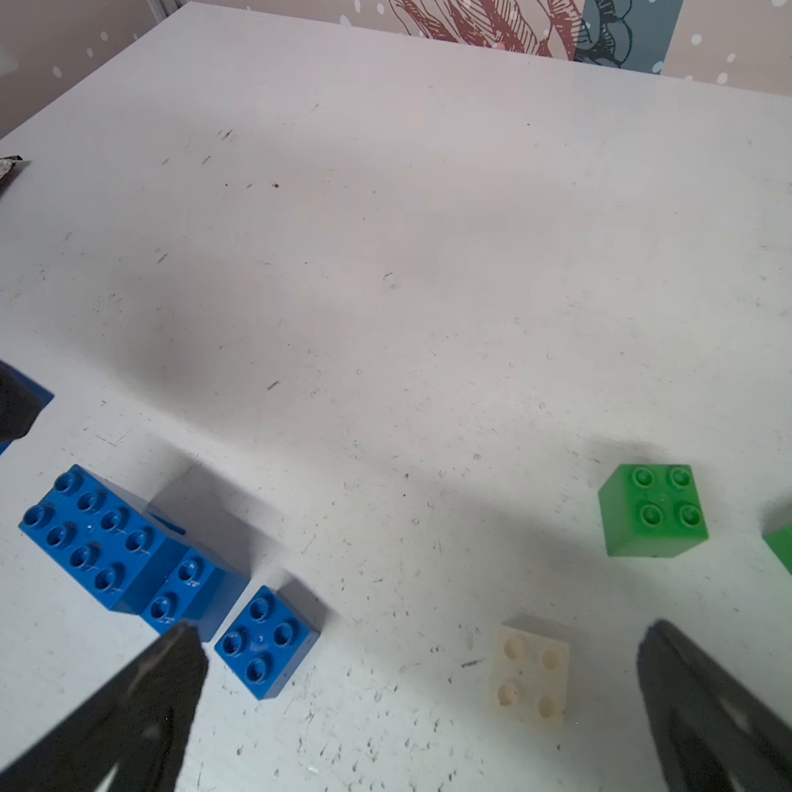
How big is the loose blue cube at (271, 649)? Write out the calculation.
Physical span ≈ 3.4 cm
Edges: (234, 620), (294, 668)
Apparent span = √((294 - 234)² + (668 - 620)²) = 77 px
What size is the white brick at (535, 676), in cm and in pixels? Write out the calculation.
Physical span ≈ 3.2 cm
Edges: (491, 668), (568, 683)
Apparent span = √((568 - 491)² + (683 - 668)²) = 78 px
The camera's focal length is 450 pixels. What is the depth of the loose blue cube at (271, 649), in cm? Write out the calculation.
Depth = focal length · physical span / apparent span = 450 · 3.4 / 77 = 19.9 cm
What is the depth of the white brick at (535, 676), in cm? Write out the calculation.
Depth = focal length · physical span / apparent span = 450 · 3.2 / 78 = 18.5 cm
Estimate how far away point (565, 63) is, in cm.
44.8
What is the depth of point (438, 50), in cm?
47.8
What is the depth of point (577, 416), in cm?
26.3
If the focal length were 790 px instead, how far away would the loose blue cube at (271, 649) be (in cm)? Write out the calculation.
Depth = focal length · physical span / apparent span = 790 · 3.4 / 77 = 34.9 cm
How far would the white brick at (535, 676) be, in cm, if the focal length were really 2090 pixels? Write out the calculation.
Depth = focal length · physical span / apparent span = 2090 · 3.2 / 78 = 85.7 cm
